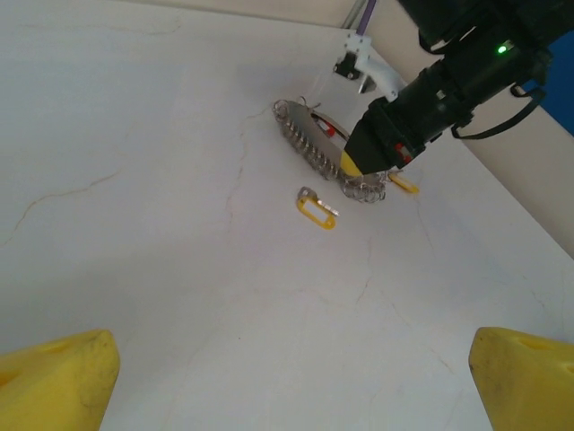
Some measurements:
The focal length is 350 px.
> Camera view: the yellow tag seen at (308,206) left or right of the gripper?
right
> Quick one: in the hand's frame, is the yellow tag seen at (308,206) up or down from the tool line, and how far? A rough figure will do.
down by 88 mm
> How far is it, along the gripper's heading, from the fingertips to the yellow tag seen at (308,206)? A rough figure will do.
287 mm
